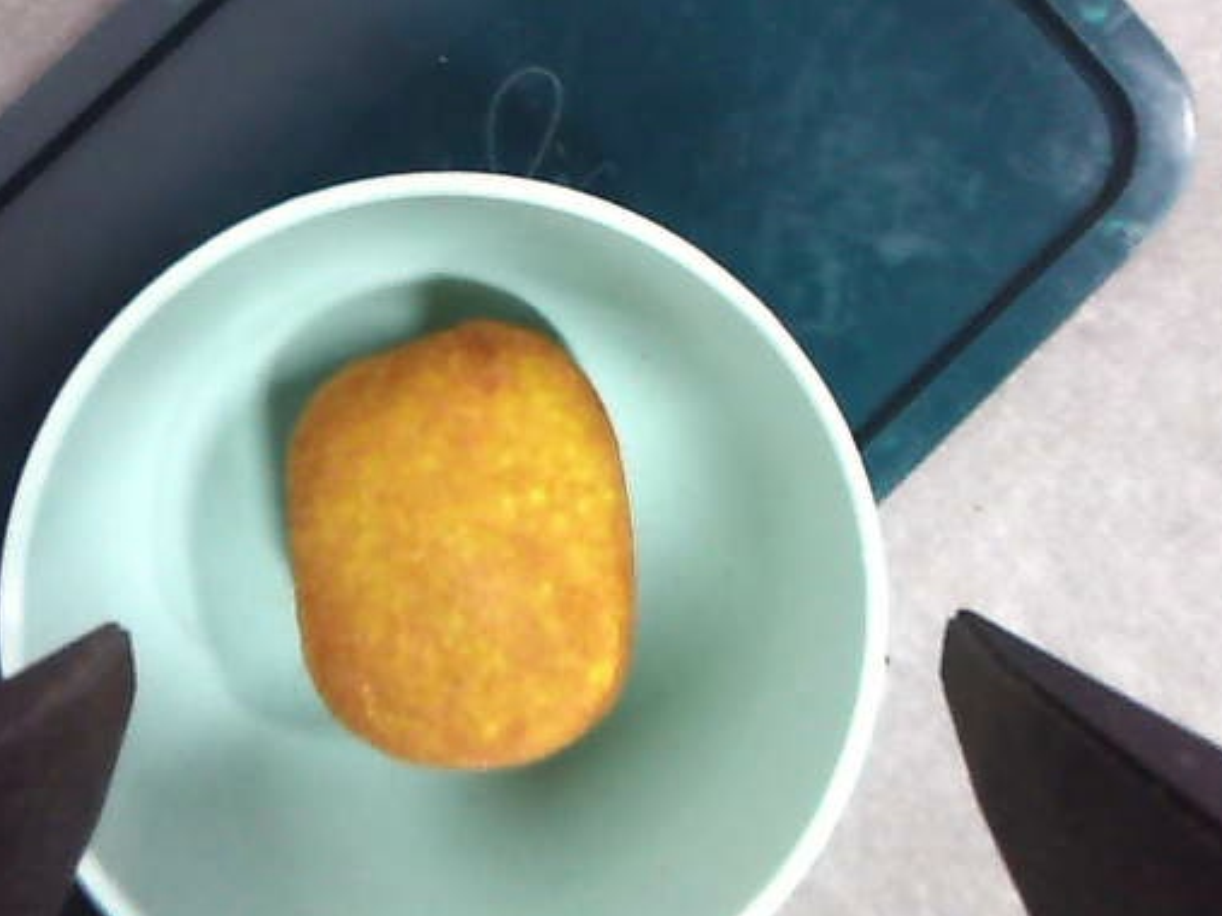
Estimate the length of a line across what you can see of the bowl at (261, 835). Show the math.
Actual span ≈ 12.3 cm
Opposite edges: (3, 567), (880, 567)
Apparent span = 880 - 3 = 877 px
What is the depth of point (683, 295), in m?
0.162
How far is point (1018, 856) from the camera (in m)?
0.106
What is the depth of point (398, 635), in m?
0.162
